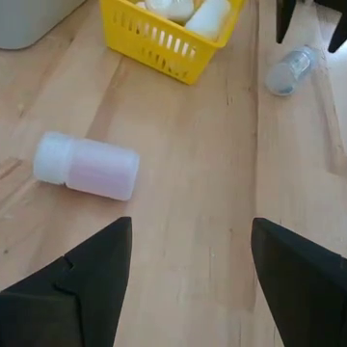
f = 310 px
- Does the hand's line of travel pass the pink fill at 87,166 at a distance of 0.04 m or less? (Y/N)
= N
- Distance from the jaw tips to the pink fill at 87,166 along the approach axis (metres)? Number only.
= 0.084
